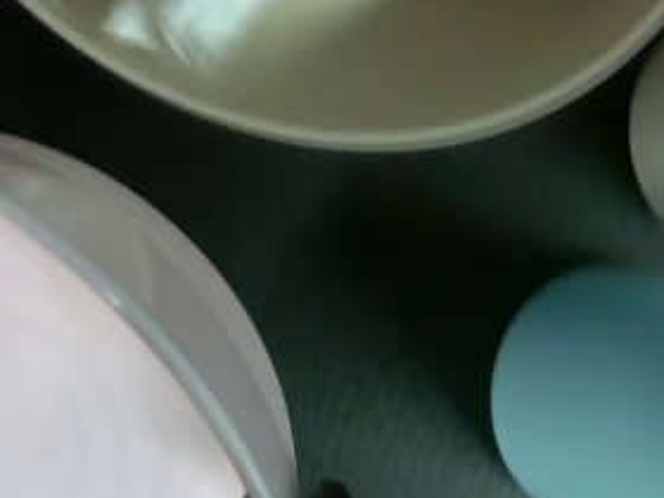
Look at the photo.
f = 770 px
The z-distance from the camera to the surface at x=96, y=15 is 16.2cm.
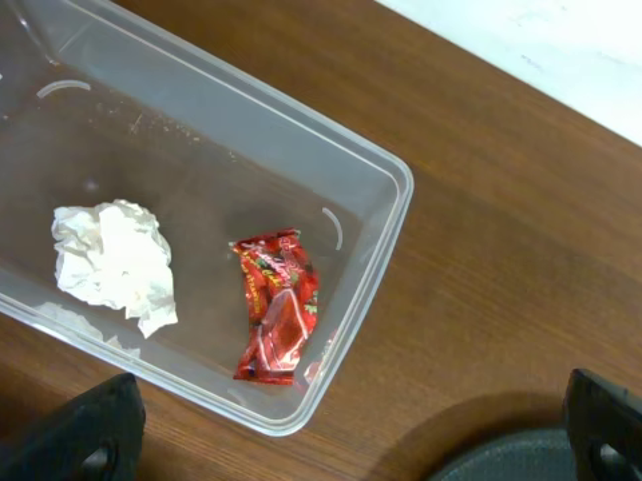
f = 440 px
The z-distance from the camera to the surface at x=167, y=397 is 32.2cm.
